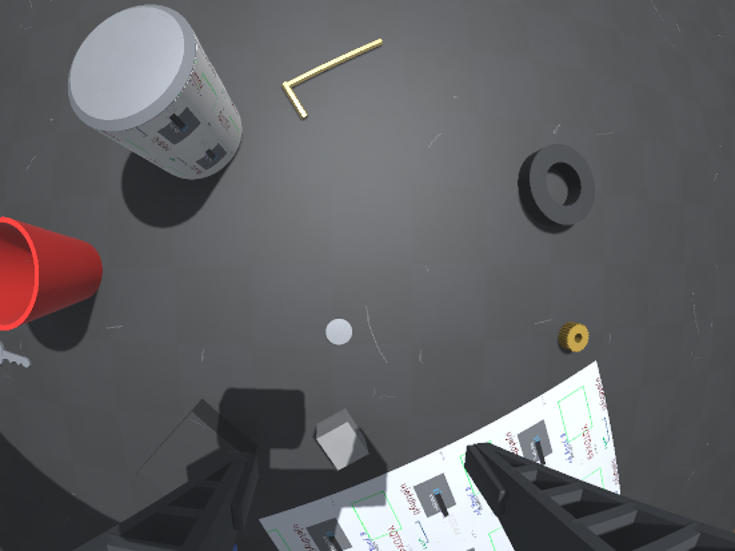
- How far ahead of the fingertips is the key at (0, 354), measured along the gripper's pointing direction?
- Approx. 175 mm
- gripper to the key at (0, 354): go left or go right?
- Left
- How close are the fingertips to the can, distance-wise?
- Approx. 158 mm
